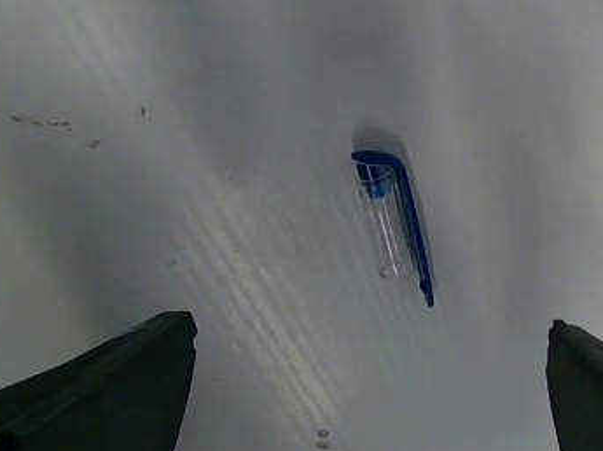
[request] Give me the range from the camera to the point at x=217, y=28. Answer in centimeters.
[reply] 16.0
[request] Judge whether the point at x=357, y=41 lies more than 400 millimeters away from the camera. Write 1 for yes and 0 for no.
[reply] 0
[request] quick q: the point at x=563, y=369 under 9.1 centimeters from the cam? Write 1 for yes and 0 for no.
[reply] 0
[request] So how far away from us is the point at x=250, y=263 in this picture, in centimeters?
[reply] 18.9
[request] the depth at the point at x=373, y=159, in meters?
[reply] 0.172
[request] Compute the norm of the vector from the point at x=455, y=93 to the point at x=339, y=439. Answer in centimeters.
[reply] 11.7
